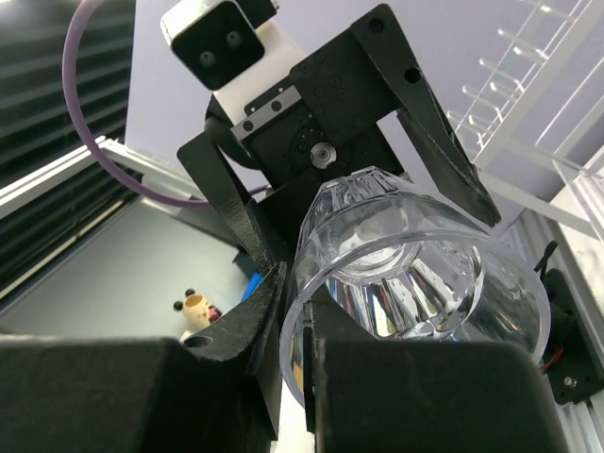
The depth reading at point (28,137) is 212 centimetres.
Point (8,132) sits 199 centimetres from the camera.
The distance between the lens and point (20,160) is 213 centimetres.
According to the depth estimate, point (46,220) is 251 centimetres from the camera.
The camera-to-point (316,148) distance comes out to 22 centimetres.
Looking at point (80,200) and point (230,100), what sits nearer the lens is point (230,100).
